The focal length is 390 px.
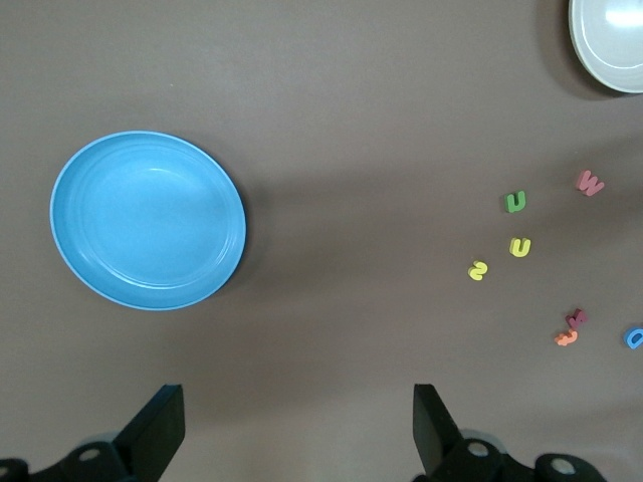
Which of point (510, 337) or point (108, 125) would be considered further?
point (510, 337)

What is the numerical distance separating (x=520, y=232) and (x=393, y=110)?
0.233 meters

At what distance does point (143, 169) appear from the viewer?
1.357 ft

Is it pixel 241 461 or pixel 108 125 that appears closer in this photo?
pixel 108 125

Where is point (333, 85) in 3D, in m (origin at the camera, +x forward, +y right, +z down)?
(0.420, 0.009, -0.173)

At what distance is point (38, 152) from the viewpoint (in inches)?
15.78

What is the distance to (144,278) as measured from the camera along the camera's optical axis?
17.56 inches

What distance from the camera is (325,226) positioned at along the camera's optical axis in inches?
18.33

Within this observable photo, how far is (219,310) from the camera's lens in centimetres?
48.0

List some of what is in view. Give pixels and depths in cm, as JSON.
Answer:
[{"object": "blue plate", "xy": [148, 220], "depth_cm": 43.0}]

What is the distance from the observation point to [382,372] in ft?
1.768

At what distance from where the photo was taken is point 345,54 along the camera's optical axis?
1.351 feet

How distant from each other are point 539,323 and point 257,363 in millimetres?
397

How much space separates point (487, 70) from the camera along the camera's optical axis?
43.6cm

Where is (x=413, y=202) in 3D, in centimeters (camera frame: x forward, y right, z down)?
(47.1, 10.7, -5.2)

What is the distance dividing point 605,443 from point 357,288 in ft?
1.729

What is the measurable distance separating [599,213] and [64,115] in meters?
0.646

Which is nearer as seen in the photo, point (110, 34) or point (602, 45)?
point (110, 34)
